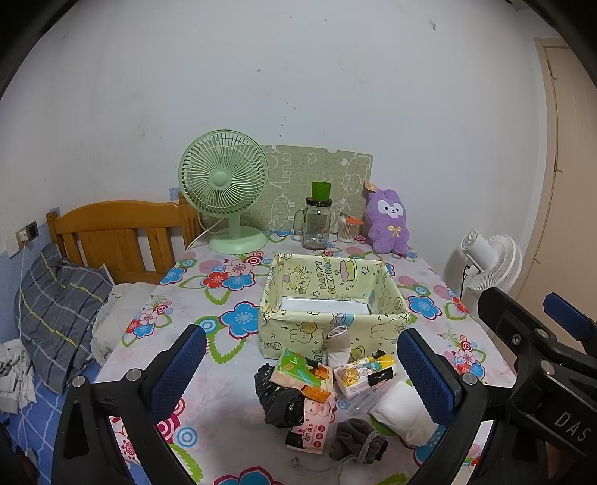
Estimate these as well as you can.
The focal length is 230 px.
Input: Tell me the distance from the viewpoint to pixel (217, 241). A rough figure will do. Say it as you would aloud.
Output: Twenty-four inches
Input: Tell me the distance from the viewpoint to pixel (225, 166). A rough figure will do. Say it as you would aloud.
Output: Eighteen inches
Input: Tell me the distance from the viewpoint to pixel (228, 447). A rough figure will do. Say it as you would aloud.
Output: Seven inches
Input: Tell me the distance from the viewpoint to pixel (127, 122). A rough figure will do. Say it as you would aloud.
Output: Twenty-one inches
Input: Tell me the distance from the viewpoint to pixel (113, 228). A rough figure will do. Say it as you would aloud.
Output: Twenty-seven inches
